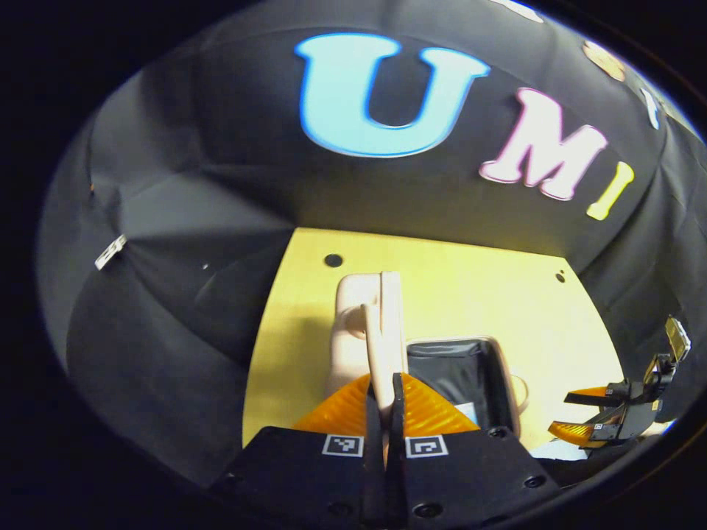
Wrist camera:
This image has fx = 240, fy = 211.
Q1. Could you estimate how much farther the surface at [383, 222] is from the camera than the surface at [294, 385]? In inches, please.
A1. Approximately 9.6 inches.

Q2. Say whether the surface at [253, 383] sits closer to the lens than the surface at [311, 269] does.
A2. Yes.

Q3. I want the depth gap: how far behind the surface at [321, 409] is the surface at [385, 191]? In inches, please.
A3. Approximately 17.7 inches.

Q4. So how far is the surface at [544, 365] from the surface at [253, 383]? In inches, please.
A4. Approximately 27.7 inches.

